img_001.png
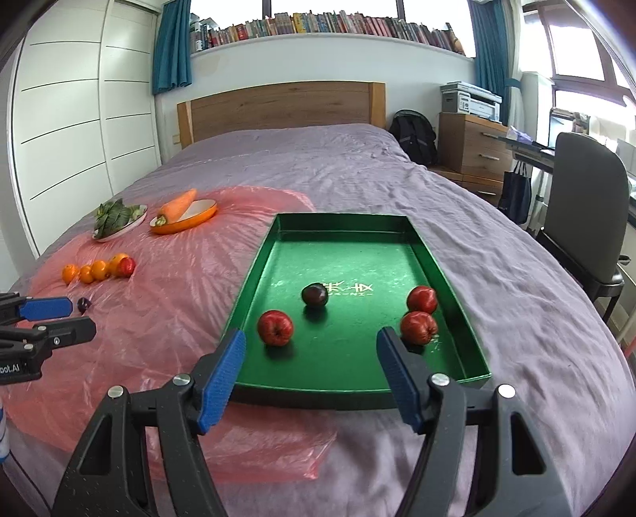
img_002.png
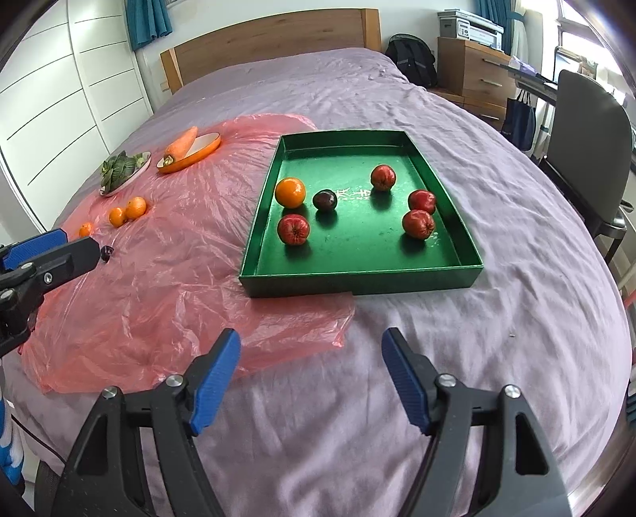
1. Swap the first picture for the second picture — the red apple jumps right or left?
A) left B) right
A
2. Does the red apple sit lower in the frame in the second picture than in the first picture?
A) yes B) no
B
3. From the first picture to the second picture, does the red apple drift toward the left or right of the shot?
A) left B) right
A
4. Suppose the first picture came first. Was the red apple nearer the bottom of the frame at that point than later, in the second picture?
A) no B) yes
B
